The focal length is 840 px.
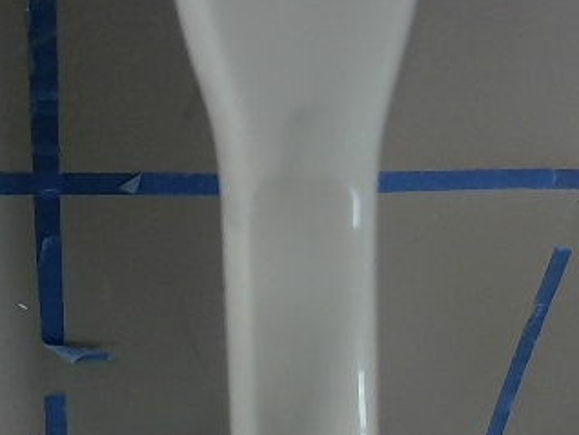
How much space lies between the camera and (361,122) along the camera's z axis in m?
0.114

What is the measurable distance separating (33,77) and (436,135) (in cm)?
16.4

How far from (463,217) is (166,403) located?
0.165 meters

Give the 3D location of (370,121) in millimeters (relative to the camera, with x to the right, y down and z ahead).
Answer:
(11, -13, 115)

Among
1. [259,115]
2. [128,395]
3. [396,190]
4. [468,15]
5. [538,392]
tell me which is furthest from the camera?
[538,392]

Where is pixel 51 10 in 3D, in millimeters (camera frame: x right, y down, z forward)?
(-82, -71, 295)

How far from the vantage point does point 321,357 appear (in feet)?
0.412

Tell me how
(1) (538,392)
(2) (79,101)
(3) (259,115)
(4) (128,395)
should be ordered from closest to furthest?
1. (3) (259,115)
2. (2) (79,101)
3. (4) (128,395)
4. (1) (538,392)

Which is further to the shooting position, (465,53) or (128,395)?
(128,395)

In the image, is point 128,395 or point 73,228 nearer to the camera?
point 73,228

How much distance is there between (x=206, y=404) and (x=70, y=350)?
7.8cm

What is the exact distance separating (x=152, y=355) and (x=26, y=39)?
0.156m

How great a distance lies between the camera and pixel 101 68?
0.310 m

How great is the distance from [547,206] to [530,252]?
0.082 ft

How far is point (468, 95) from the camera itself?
1.166ft

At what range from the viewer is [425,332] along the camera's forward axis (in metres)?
0.419

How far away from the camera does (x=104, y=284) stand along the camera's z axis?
1.177ft

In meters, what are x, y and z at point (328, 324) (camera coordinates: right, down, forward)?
(0.006, 0.016, 0.125)

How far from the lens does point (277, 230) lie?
0.118 metres

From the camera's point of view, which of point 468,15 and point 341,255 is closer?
point 341,255

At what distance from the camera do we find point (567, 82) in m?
0.363

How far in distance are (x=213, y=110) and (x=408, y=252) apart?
284mm

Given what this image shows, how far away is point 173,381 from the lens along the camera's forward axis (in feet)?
1.302
